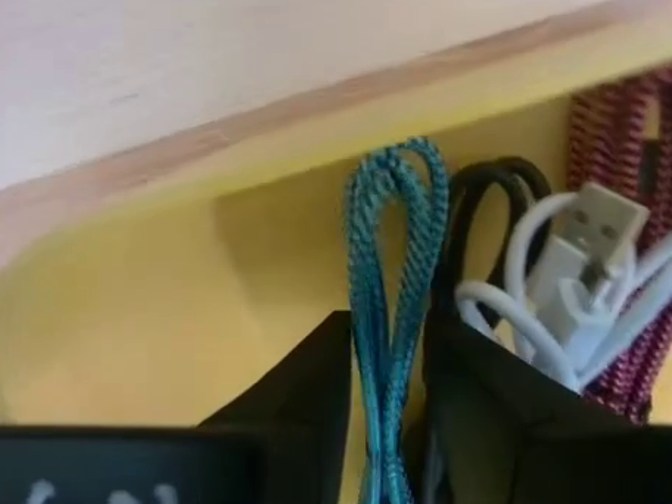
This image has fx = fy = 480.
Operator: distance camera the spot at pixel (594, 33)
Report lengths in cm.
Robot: 9.8
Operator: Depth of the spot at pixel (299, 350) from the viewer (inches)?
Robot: 3.3
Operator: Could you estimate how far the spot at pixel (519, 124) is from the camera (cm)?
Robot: 10.5
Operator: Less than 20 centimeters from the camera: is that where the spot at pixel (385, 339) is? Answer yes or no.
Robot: yes
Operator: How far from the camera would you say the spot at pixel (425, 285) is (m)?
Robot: 0.103
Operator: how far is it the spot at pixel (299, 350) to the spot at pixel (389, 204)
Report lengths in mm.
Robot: 43
